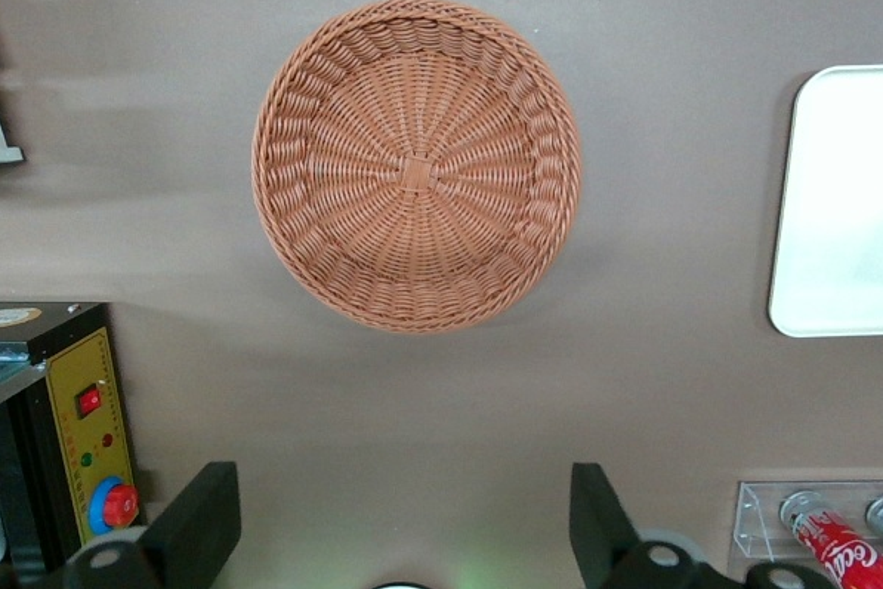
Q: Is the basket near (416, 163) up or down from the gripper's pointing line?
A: up
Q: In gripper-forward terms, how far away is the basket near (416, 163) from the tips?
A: 40.8 cm
